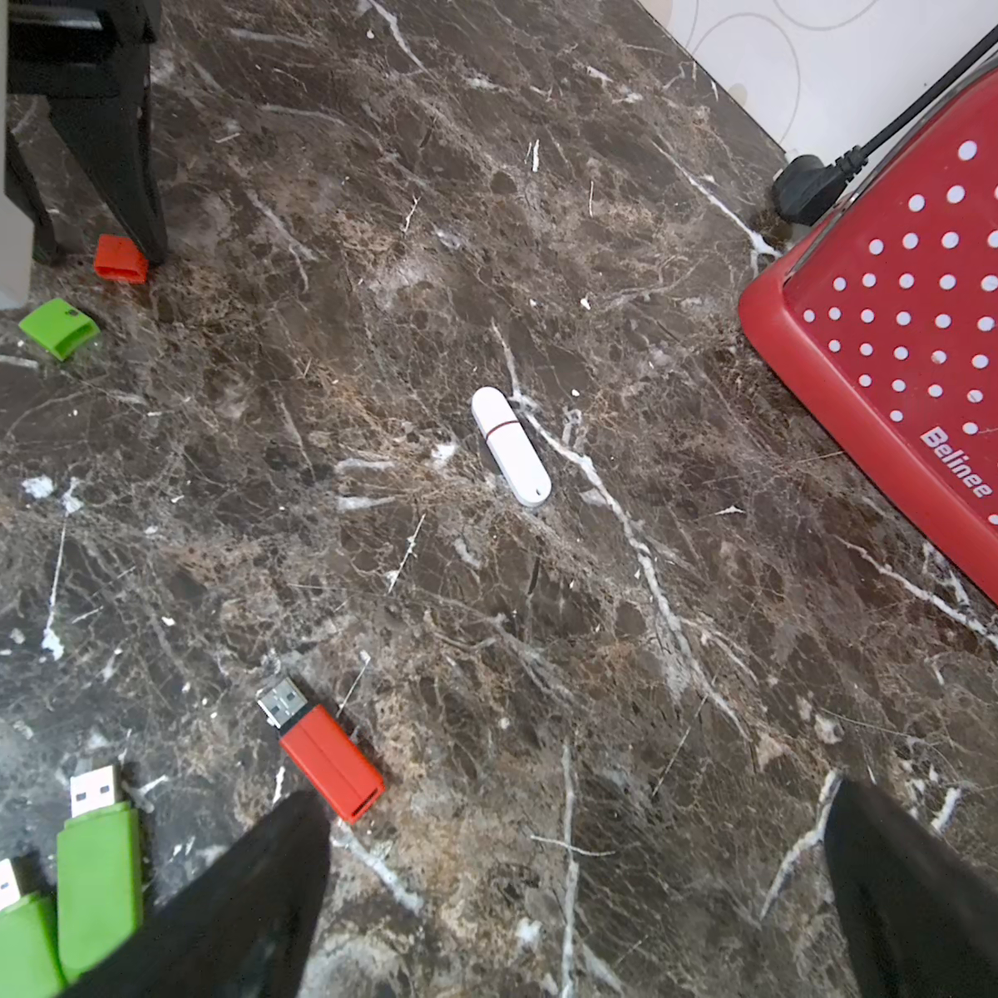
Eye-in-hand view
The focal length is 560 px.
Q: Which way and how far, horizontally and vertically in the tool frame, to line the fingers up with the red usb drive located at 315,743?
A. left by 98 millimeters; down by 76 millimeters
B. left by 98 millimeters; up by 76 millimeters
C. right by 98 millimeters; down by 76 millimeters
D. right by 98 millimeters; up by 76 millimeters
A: A
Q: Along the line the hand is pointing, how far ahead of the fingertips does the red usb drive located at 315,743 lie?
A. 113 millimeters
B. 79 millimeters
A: B
